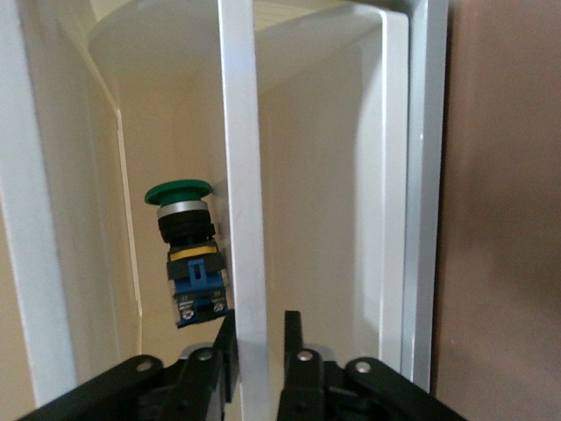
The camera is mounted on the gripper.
what is the distance from camera to the green button seen at 188,250 minus the distance to the spot at 33,180
Give it in inches. A rough figure will do. Write numbers in words.
Answer: Three inches.
distance camera the spot at 173,348
Give it in inches. A rough figure will do. Write numbers in words.
Answer: Thirteen inches.
Which is at less depth: the spot at 244,101 or the spot at 229,273?
Answer: The spot at 244,101.
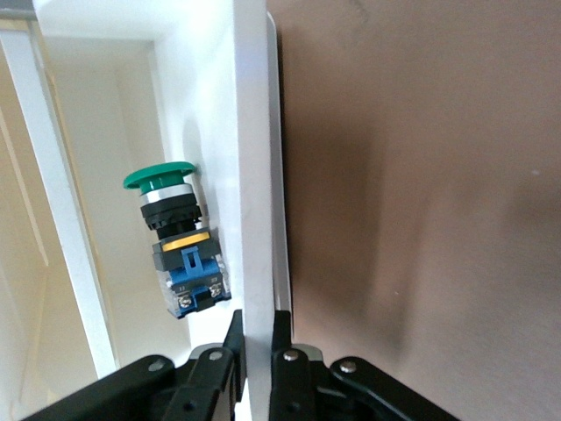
distance camera the button seen at 176,241
Give it in inches. A rough figure will do. Write numbers in words.
Answer: Seven inches.
Which is at less depth: the spot at 532,329 or the spot at 81,198?
Answer: The spot at 532,329.
